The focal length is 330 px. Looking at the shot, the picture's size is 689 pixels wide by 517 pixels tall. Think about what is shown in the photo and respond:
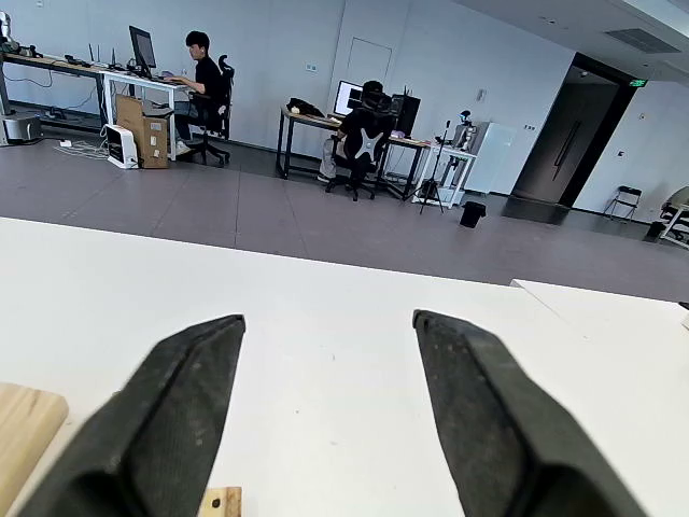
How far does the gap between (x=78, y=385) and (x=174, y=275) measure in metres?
0.162

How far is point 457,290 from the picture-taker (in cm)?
49.7

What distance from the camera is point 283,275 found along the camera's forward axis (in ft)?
1.376

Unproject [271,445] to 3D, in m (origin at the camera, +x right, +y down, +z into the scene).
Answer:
(-0.044, 0.105, 0.219)

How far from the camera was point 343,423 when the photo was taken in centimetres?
24.5

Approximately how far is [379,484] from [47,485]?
0.204 metres

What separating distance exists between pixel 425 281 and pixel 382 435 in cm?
30.1

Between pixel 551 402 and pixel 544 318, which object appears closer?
pixel 551 402

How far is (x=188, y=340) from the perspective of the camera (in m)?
0.074

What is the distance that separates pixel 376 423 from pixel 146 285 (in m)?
0.267

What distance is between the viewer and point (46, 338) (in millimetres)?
257

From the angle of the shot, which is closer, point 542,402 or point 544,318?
point 542,402

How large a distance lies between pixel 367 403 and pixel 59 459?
0.236m

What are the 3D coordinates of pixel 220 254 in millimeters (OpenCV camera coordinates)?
(-156, -44, 431)

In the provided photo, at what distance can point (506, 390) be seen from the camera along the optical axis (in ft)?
0.198

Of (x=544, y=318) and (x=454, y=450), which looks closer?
(x=454, y=450)

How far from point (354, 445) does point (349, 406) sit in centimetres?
3.3

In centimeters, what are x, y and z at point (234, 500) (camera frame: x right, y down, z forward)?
(-5.7, 11.6, 17.9)

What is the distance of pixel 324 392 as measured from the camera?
0.875 feet

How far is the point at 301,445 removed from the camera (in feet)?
0.732

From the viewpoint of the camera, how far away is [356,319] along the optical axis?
36.4cm
